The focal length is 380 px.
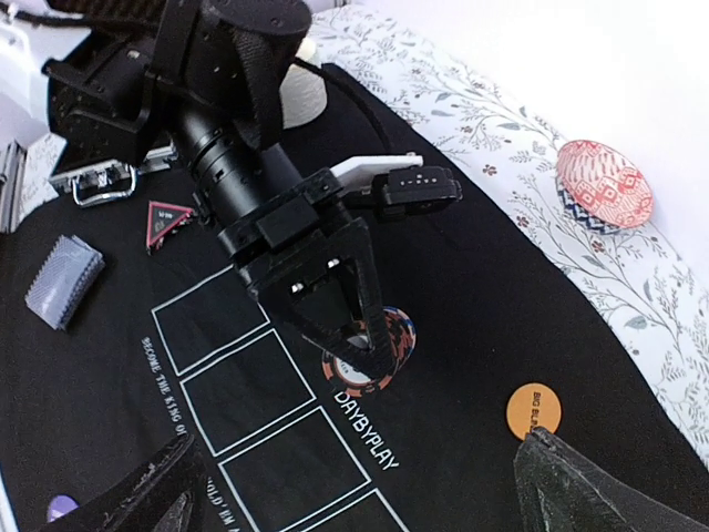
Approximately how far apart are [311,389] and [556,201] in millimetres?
317

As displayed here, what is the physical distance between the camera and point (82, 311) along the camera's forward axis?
31.7 centimetres

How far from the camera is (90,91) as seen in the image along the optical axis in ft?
0.501

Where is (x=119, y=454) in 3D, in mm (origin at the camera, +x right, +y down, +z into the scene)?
(-203, 162, 249)

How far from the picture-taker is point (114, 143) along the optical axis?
0.585ft

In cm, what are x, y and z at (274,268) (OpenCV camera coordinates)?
(-3.8, 0.2, 17.0)

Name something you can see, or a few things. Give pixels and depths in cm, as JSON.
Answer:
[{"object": "cream mug", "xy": [299, 89], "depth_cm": 39.3}]

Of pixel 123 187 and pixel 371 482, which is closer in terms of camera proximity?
pixel 371 482

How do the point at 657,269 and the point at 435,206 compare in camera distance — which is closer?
the point at 435,206

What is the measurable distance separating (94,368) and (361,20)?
67.7 cm

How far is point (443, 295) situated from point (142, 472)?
28.1 centimetres

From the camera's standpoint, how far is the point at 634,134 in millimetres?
328

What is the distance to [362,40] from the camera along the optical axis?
0.551m

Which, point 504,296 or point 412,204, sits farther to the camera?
point 504,296

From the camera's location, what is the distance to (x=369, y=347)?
0.197m

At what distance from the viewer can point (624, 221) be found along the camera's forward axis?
0.306 metres

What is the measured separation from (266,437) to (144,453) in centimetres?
11.0

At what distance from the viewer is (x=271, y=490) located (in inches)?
9.53
